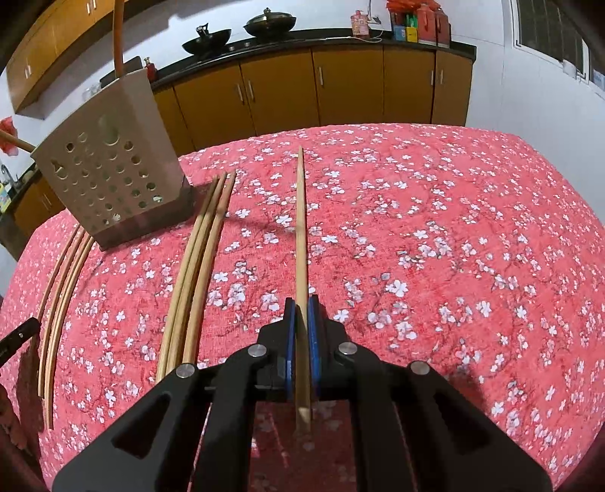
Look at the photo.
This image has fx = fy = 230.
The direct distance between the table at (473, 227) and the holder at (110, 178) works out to 30.7 centimetres.
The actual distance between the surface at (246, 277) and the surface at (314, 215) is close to 7.1 centimetres.
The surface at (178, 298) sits 13.9 centimetres from the camera.
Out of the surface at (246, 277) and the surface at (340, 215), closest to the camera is the surface at (246, 277).
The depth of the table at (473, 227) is 15.4 centimetres.
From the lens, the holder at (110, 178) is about 14.3 centimetres away.
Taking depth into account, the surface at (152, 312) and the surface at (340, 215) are 16.0 centimetres apart.
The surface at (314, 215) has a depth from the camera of 18.1 centimetres.
